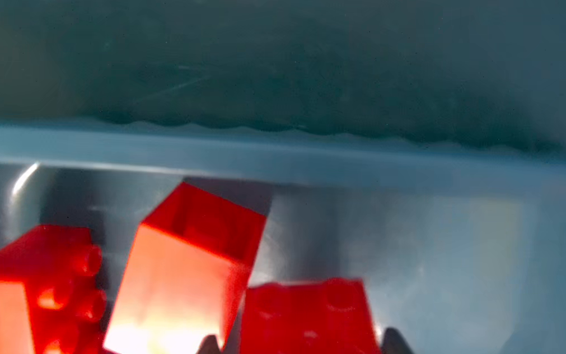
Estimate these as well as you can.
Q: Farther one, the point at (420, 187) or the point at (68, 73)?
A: The point at (68, 73)
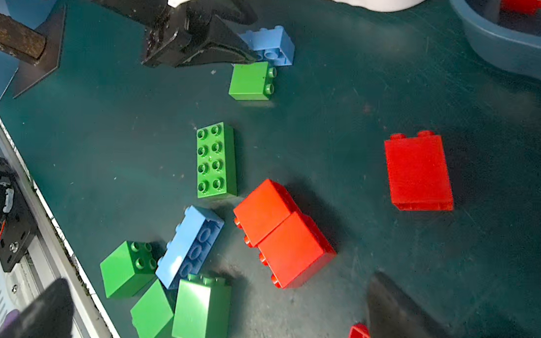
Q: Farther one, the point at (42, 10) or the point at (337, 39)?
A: The point at (42, 10)
